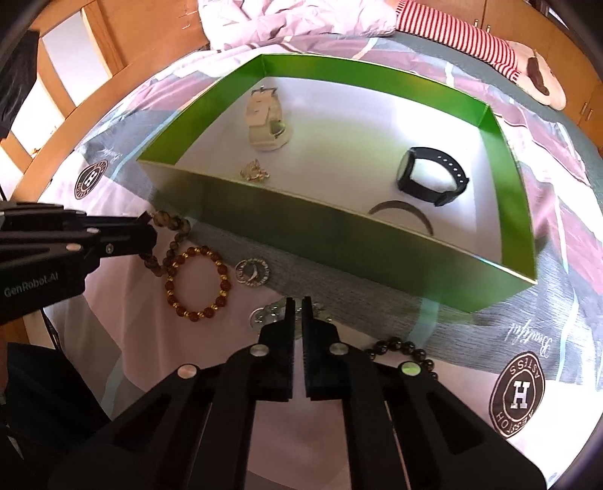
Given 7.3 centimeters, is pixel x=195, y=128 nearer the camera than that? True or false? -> False
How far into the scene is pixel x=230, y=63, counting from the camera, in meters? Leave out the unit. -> 0.350
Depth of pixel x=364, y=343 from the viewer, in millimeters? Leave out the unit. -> 139
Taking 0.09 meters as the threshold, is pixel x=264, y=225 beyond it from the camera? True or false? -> True
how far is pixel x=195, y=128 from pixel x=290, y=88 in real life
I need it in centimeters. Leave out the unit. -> 14.1
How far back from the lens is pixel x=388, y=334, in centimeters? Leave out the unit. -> 14.0
